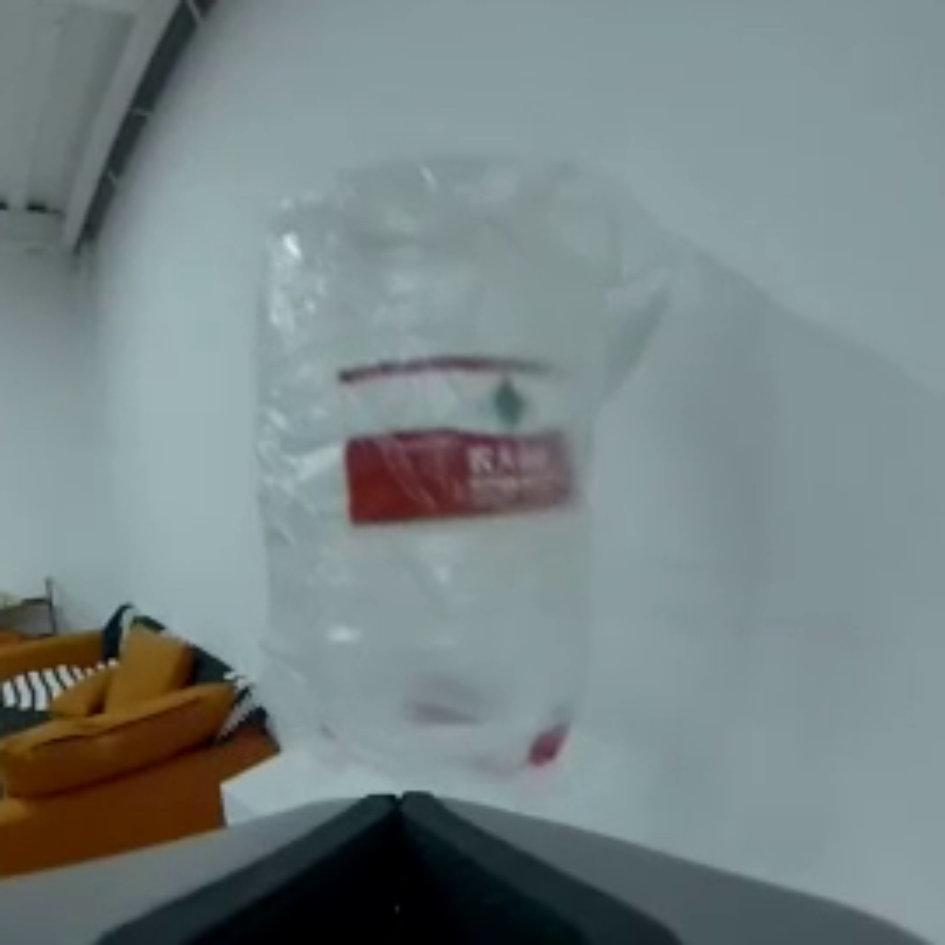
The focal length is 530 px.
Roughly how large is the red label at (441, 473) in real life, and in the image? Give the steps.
Real span ~ 15.2 cm
Opposite edges: (344, 480), (571, 465)
Span in pixels = sqrt((571 - 344)**2 + (480 - 465)**2) = 227 px
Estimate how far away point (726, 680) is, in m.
0.404
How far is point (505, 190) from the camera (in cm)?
29.9
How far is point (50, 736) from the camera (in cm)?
85.2
